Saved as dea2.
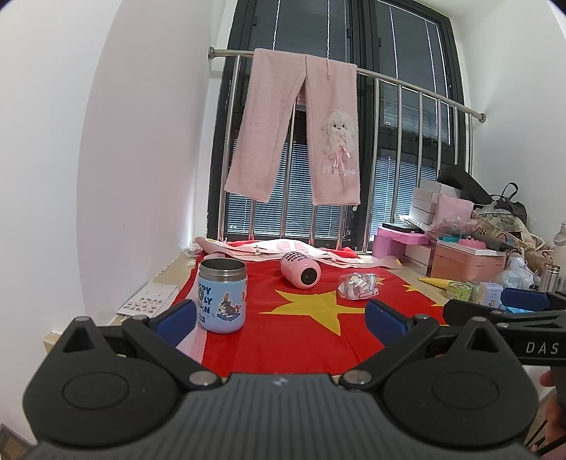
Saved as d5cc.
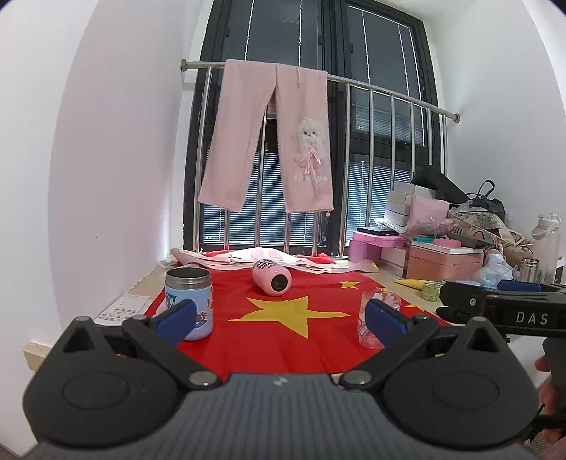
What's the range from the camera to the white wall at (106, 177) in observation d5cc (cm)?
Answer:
Along the camera's viewing axis, the white wall at (106, 177) in observation d5cc is 47.3cm out.
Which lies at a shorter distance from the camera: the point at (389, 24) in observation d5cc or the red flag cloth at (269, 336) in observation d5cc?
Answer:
For the point at (389, 24) in observation d5cc versus the red flag cloth at (269, 336) in observation d5cc, closer to the camera is the red flag cloth at (269, 336) in observation d5cc.
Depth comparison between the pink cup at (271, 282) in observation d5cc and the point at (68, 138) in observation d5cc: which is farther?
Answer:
Out of the pink cup at (271, 282) in observation d5cc and the point at (68, 138) in observation d5cc, the one further from the camera is the pink cup at (271, 282) in observation d5cc.
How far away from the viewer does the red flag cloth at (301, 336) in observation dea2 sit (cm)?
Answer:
The red flag cloth at (301, 336) in observation dea2 appears at a camera distance of 43.5cm.
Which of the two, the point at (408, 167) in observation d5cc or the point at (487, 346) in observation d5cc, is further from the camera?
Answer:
Between the point at (487, 346) in observation d5cc and the point at (408, 167) in observation d5cc, the one that lies farther from the camera is the point at (408, 167) in observation d5cc.
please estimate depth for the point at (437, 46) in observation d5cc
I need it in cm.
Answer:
The point at (437, 46) in observation d5cc is at a depth of 129.4cm.
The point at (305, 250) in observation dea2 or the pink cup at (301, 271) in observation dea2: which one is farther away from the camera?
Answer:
Of the point at (305, 250) in observation dea2 and the pink cup at (301, 271) in observation dea2, the camera is farther from the point at (305, 250) in observation dea2.
